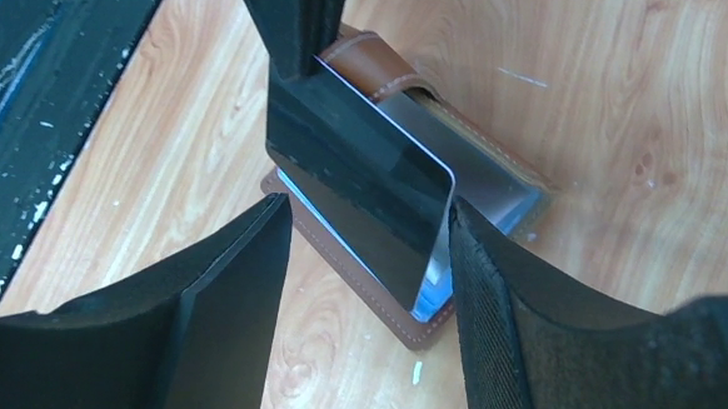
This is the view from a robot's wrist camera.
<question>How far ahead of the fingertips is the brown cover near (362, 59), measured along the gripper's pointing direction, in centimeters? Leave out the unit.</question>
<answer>4</answer>
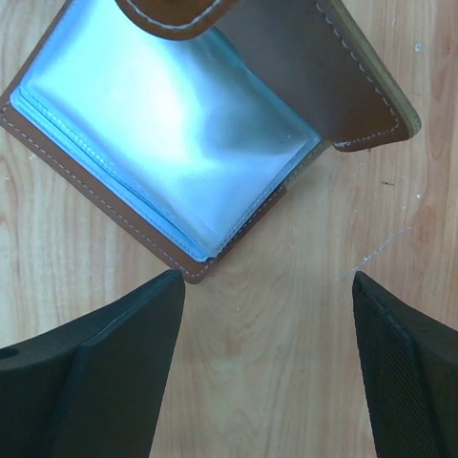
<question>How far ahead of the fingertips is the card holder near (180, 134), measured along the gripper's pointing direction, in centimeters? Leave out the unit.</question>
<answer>4</answer>
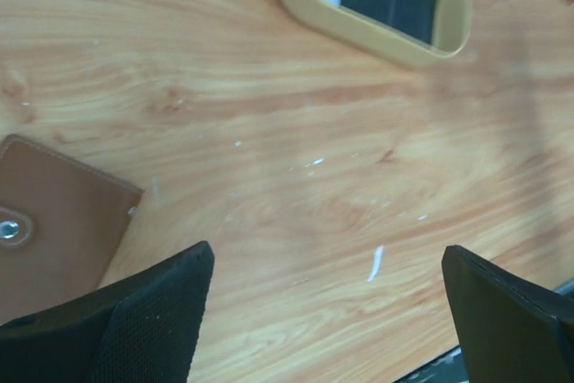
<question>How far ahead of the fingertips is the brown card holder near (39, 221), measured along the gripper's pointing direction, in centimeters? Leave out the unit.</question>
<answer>6</answer>
